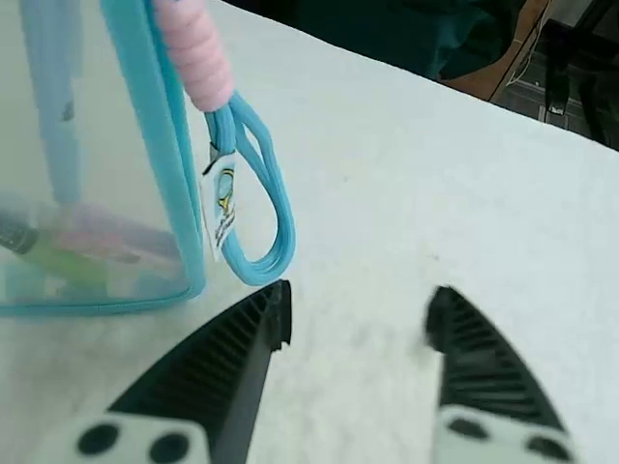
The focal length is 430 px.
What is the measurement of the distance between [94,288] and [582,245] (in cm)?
31.7

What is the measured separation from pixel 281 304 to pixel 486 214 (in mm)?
230

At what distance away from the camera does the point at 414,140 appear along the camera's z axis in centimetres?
33.8

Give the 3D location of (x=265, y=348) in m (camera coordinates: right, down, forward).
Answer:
(-0.014, 0.030, 0.114)

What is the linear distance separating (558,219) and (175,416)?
31.8cm

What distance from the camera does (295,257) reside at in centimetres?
27.5

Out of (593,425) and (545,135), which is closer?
(593,425)

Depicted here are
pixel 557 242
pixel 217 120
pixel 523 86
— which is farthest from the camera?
pixel 523 86

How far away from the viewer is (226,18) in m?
0.385

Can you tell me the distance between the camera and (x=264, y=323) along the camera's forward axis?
11.3 cm

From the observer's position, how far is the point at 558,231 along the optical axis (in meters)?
0.316

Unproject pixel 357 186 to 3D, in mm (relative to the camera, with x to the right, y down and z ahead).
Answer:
(27, -33, 308)

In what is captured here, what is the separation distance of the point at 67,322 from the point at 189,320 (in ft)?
0.205

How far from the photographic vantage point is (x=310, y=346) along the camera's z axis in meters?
0.245

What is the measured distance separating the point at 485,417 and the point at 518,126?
1.116 feet

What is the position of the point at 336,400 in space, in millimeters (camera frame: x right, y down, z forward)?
(9, 89, 231)

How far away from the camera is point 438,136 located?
1.127 ft

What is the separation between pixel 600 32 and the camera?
1.578 metres

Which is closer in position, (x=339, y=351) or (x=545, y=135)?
(x=339, y=351)

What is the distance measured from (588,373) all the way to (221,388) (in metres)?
0.255

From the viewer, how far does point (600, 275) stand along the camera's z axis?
302 mm

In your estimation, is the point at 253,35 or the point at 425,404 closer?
the point at 425,404

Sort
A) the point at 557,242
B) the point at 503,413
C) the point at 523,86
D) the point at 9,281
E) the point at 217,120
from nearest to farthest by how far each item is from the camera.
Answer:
the point at 503,413 → the point at 217,120 → the point at 9,281 → the point at 557,242 → the point at 523,86
